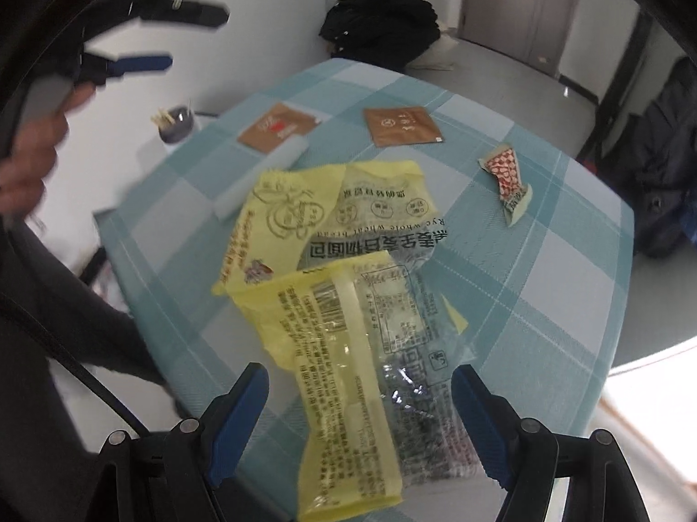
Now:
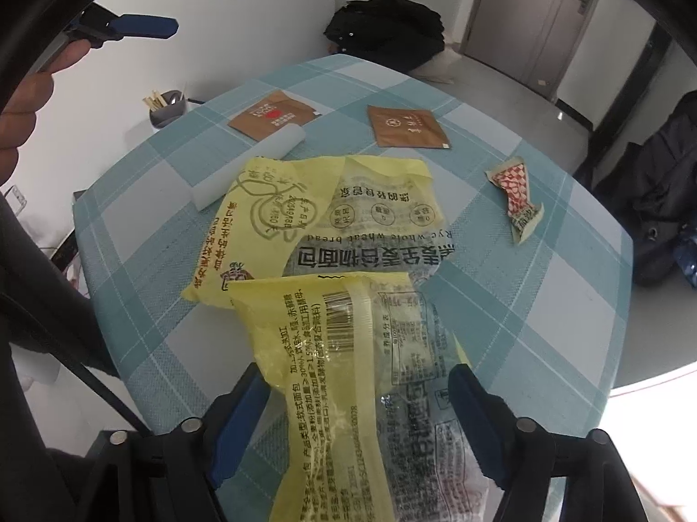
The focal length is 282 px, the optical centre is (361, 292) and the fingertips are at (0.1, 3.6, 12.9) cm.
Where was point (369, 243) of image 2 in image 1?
[371, 234]
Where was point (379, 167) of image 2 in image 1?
[376, 170]
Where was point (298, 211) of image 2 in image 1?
[307, 213]
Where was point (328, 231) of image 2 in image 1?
[335, 228]
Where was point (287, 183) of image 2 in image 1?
[296, 190]
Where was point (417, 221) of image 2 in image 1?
[413, 213]
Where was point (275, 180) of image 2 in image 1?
[286, 189]
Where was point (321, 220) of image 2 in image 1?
[328, 218]
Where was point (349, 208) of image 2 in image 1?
[352, 207]
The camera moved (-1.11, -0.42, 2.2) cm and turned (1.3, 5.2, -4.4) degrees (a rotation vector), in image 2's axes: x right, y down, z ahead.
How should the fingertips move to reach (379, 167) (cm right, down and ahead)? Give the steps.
Same point in image 1: (376, 170)
Lens distortion: small
Without the rotation = (376, 170) rotated by (-1.3, -5.2, 4.4) degrees = (359, 178)
Disparity in x = 359 - 379 = -20 px
Pixels from centre = 359 - 361 = -2 px
Depth = (focal length × move right - pixels from centre × move ahead) / disparity = (282 × (-1.11) - (-2) × 2.2) / (-20) = (-313.02 - (-4.4)) / (-20) = -308.62 / (-20) = 15.4 cm
Right of the camera ≈ 1.1 cm
Down from the camera ≈ -7.4 cm
From the fingertips = (right, down, depth) - fingertips = (1.1, -7.4, 15.4) - (0.1, 3.6, 12.9) = (1.0, -11.0, 2.5) cm
If I closed now, would that point be between the fingertips? no
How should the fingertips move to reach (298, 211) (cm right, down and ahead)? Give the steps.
Same point in image 1: (307, 213)
Lens distortion: too large to triangulate
Depth by eye ≈ 13.5 cm
Right of the camera ≈ -3.2 cm
Down from the camera ≈ -4.0 cm
From the fingertips = (right, down, depth) - fingertips = (-3.2, -4.0, 13.5) - (0.1, 3.6, 12.9) = (-3.3, -7.6, 0.6) cm
If I closed now, would that point be between the fingertips? no
